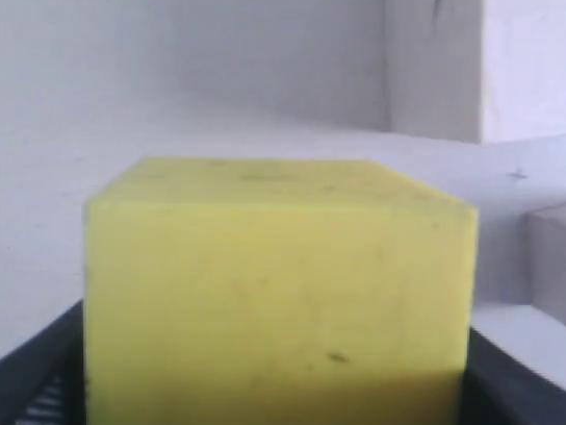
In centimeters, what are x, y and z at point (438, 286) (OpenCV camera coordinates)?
(2.2, 1.1, 7.6)

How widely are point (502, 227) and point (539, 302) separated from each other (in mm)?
44

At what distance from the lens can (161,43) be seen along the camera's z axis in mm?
218

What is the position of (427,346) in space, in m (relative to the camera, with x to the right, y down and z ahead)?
(0.021, 0.020, 0.079)

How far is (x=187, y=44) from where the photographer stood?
0.220m

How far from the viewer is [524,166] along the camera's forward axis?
0.852 ft

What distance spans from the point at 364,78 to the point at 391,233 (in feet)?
0.579

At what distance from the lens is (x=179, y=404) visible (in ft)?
0.231

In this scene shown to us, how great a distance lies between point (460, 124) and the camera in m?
0.180

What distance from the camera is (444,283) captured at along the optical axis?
0.250 ft

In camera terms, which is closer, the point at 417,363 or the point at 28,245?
the point at 417,363

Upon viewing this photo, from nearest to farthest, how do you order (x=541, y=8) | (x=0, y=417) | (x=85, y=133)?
1. (x=0, y=417)
2. (x=541, y=8)
3. (x=85, y=133)

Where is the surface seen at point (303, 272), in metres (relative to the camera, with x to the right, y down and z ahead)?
(0.003, 0.009, 0.074)

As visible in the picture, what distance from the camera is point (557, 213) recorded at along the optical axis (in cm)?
25.6

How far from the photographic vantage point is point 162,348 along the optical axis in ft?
0.247

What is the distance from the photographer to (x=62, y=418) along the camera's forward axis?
8.0 centimetres

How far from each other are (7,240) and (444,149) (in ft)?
0.676

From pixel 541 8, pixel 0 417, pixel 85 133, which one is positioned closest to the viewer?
pixel 0 417

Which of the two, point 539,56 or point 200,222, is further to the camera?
point 539,56

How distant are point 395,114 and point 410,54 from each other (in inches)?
1.24

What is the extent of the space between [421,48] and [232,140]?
89 millimetres

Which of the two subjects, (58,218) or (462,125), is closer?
(462,125)

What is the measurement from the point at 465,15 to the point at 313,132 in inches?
3.49
